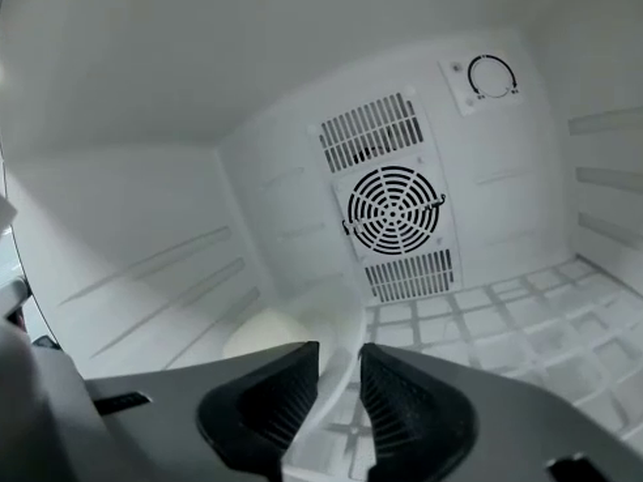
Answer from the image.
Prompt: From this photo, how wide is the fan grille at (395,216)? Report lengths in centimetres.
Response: Width-wise, the fan grille at (395,216) comes in at 8.5 cm.

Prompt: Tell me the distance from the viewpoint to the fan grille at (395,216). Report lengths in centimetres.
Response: In this image, the depth of the fan grille at (395,216) is roughly 17.3 cm.

